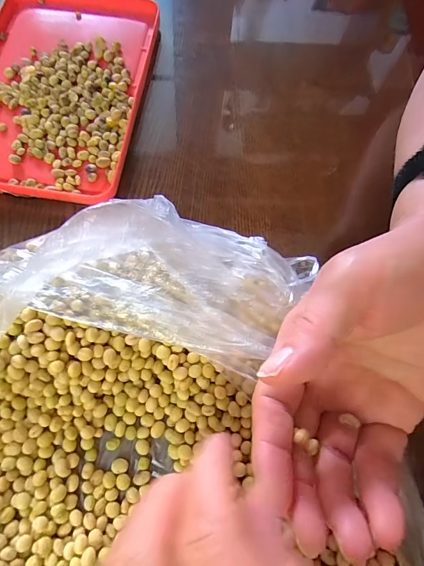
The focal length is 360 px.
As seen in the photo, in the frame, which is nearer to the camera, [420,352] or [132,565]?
[132,565]

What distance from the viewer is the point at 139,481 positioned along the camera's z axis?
20.0cm

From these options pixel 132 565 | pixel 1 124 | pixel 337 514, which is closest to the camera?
pixel 132 565

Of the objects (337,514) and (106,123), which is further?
(106,123)

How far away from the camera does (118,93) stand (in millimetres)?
274

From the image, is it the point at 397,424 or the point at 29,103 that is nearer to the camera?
the point at 397,424

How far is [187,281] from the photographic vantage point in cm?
18.7

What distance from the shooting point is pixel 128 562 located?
0.101 meters

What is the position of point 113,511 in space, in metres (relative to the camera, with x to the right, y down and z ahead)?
(-0.054, 0.123, 0.194)

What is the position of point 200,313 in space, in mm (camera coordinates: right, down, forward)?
(-7, 16, 193)

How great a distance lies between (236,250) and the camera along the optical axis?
204 millimetres

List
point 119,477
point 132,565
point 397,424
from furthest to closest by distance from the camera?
point 119,477
point 397,424
point 132,565

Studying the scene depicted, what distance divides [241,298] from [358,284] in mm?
61

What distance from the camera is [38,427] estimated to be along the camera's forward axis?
19.8 cm

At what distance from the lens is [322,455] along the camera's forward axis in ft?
0.553

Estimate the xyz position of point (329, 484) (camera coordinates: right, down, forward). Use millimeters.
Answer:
(48, 83, 154)

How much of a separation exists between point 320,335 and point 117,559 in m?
0.098

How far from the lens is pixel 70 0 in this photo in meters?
0.310

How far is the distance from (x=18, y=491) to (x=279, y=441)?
0.481ft

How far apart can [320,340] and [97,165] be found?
202 millimetres

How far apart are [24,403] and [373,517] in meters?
0.178

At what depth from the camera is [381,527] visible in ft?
0.449

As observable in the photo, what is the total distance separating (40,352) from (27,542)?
0.096 m
